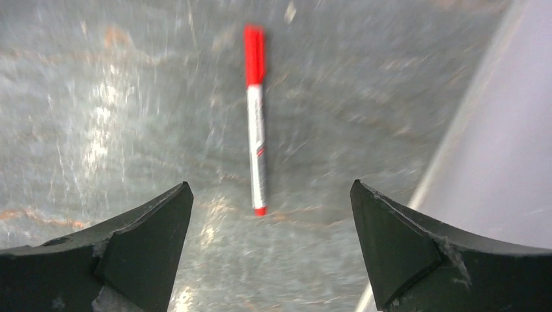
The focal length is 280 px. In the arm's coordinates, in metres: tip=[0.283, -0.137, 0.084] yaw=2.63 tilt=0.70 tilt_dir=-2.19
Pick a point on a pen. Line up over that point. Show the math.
Pen: pixel (258, 129)
Going straight down, the gripper lands at: (263, 159)
Error right in the image ≈ -0.004 m
Error up in the image ≈ 0.023 m
Image right, in the arm's axes = (cos(yaw), sin(yaw)) = (cos(2.63), sin(2.63)) = (-0.872, 0.490)
Image up, in the arm's axes = (-sin(yaw), cos(yaw)) = (-0.490, -0.872)
Move = error right × image right + error up × image up = -0.004 × (-0.872, 0.490) + 0.023 × (-0.490, -0.872) = (-0.008, -0.022) m
Goal = tip + move = (0.283, -0.137) + (-0.008, -0.022) = (0.275, -0.159) m
Length of the move = √((-0.008)² + (-0.022)²) = 0.023 m
Lined up already (within 0.02 m)? 0.023 ≥ 0.02, so no
